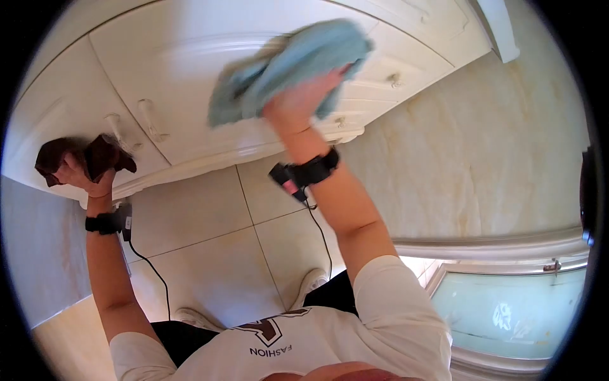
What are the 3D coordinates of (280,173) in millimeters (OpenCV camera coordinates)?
(-27, -36, 285)

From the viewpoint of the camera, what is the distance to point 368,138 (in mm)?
641

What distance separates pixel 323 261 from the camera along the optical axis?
722 mm

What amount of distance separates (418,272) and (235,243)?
104.2cm

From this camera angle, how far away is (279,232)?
69.9cm

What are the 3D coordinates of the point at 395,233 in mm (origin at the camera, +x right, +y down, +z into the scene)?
(350, 133, 641)

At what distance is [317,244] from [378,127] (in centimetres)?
48.2

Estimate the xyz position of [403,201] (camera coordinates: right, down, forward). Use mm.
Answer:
(349, 14, 587)

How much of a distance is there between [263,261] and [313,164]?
50.1 centimetres

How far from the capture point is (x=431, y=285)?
0.93m

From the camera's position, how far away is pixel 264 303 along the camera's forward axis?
0.61m

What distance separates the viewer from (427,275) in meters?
0.96

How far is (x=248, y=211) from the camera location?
0.67 m

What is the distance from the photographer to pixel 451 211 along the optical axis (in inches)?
16.50

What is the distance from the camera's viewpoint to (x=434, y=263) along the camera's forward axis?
3.287 feet
